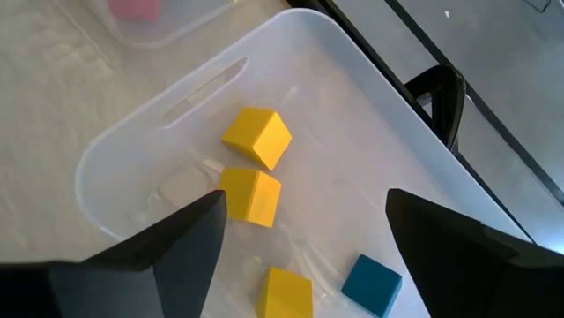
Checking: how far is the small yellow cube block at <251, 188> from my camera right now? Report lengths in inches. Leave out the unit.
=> 7.0
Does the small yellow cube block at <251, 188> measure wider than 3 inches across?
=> No.
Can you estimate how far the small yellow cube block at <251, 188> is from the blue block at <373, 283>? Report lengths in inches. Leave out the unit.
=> 4.2
